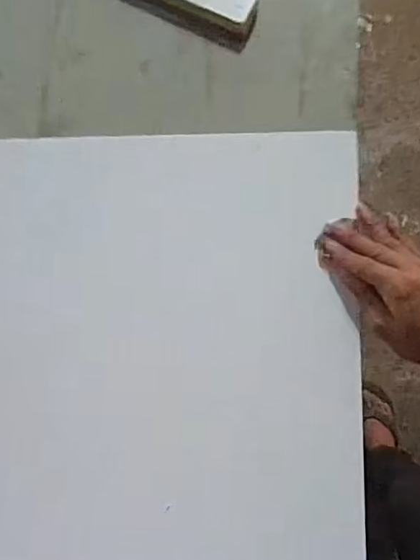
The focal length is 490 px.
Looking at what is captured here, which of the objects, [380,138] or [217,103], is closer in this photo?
[217,103]

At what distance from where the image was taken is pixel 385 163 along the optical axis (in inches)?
56.71

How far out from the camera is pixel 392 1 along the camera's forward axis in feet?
5.248

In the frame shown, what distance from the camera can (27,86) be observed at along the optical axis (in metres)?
0.576

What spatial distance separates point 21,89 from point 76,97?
0.194ft

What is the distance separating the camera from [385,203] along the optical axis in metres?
1.454

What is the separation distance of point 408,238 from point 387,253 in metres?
1.014

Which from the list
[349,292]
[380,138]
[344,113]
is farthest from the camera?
[380,138]

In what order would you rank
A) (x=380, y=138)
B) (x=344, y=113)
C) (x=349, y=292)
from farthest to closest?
1. (x=380, y=138)
2. (x=344, y=113)
3. (x=349, y=292)

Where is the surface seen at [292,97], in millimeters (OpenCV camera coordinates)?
(88, -187, 546)

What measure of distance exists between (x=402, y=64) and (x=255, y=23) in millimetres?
1176

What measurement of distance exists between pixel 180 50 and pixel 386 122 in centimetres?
101.6

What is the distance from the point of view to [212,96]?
0.557 m

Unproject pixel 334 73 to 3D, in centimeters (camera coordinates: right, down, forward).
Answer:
(13.1, -21.1, 54.6)

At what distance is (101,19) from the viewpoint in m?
0.589

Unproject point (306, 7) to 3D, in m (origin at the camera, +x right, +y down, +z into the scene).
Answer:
(0.102, -0.279, 0.556)

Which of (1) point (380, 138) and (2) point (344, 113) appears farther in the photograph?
(1) point (380, 138)

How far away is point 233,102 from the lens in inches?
21.65

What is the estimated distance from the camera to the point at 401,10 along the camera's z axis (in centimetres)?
159.1

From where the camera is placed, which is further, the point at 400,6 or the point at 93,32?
the point at 400,6

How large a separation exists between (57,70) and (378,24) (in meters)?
1.286

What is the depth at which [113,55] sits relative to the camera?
1.907 ft

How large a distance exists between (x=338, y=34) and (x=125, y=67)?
229mm
